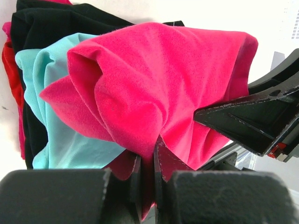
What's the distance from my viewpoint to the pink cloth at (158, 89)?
Roughly 12.8cm from the viewpoint.

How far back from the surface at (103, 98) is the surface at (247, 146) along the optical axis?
Close to 8.1cm.

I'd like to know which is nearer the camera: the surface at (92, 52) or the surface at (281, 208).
Looks like the surface at (281, 208).

